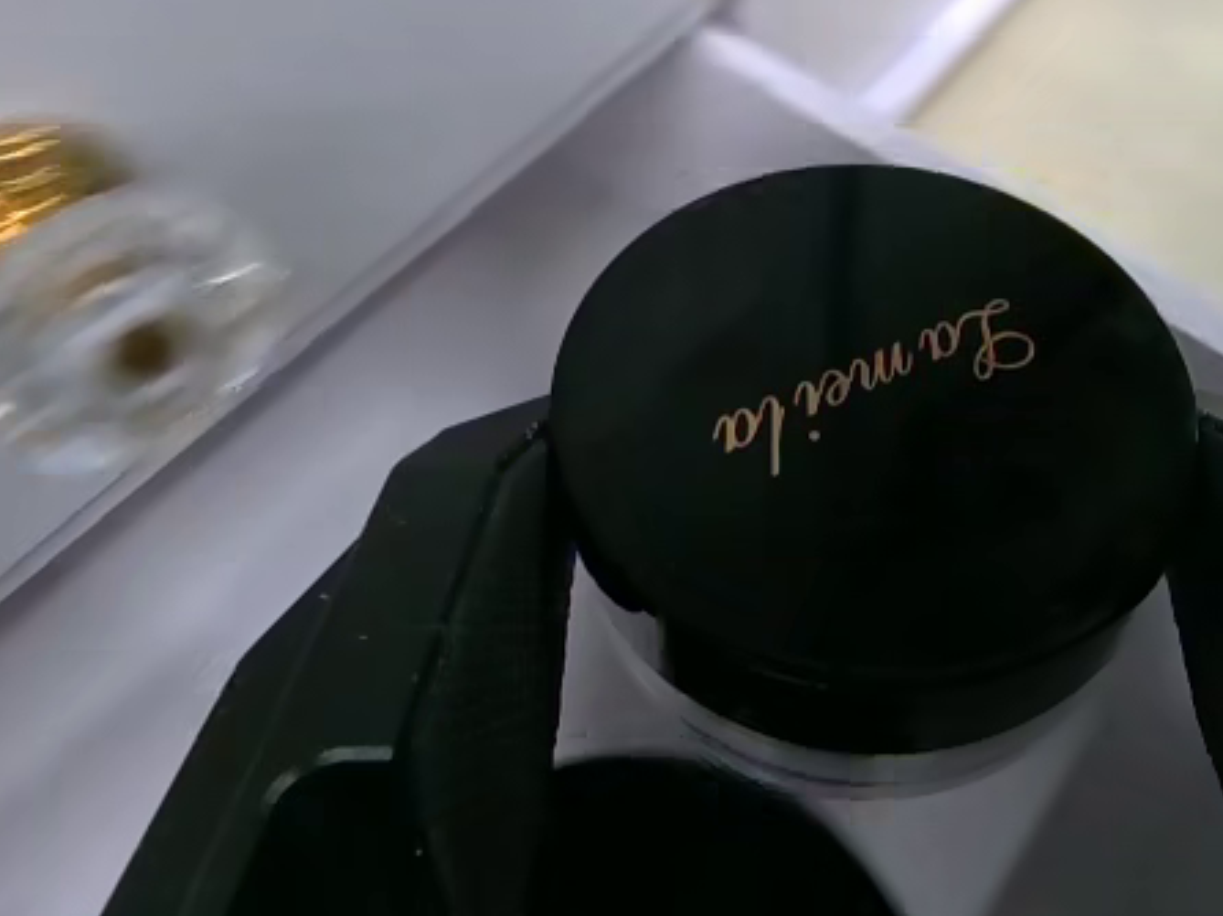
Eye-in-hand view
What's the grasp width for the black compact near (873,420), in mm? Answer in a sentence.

The black compact near (873,420) is roughly 47 millimeters across.

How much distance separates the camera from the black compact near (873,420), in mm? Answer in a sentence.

In this image, the depth of the black compact near (873,420) is roughly 80 millimeters.

